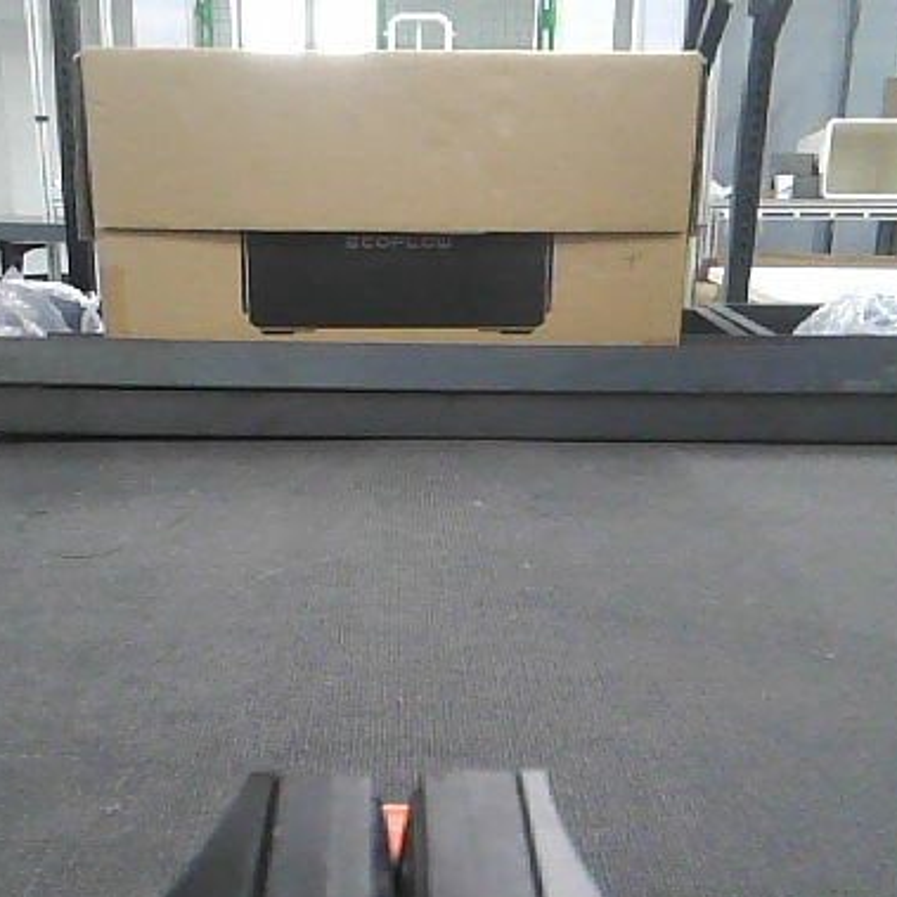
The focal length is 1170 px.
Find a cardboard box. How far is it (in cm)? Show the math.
Position in the image: (410, 155)
Opposite edges: (92, 195), (689, 198)
Apparent size = sqrt((689 - 92)^2 + (198 - 195)^2) = 597 px
Real size ≈ 45.6 cm
Distance from the camera = focal length * real size / apparent size = 1170 * 45.6 / 597 = 89.4 cm
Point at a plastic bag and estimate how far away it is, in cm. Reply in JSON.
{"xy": [879, 313], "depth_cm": 165.2}
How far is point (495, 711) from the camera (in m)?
0.50
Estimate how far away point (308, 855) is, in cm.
9.2
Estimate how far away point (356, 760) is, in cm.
45.7
